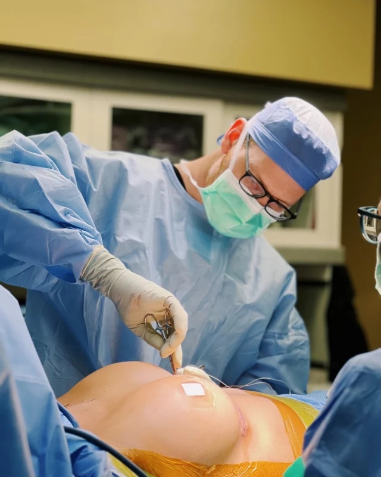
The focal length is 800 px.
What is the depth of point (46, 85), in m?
1.967
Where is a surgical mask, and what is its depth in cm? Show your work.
Pixel: (233, 202)
Endpoints: (221, 174), (247, 238)
Apparent size = √((247 − 221)² + (238 − 174)²) = 69 px
True size ≈ 12.8 cm
Distance = focal length × true size ÷ apparent size = 800 × 12.8 ÷ 69 = 148.4 cm
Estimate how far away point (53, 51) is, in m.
1.894
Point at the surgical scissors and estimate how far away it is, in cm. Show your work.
Pixel: (162, 331)
Endpoints: (151, 313), (175, 373)
Apparent size = √((175 − 151)² + (373 − 313)²) = 65 px
True size ≈ 10.5 cm
Distance = focal length × true size ÷ apparent size = 800 × 10.5 ÷ 65 = 129.2 cm
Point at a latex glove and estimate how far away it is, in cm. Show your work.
Pixel: (137, 301)
Endpoints: (90, 257), (182, 353)
Apparent size = √((182 − 90)² + (353 − 257)²) = 133 px
True size ≈ 20.8 cm
Distance = focal length × true size ÷ apparent size = 800 × 20.8 ÷ 133 = 125.1 cm
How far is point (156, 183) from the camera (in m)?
1.491
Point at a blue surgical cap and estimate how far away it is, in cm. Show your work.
Pixel: (297, 139)
Endpoints: (264, 108), (332, 173)
Apparent size = √((332 − 264)² + (173 − 108)²) = 94 px
True size ≈ 16.8 cm
Distance = focal length × true size ÷ apparent size = 800 × 16.8 ÷ 94 = 143.0 cm
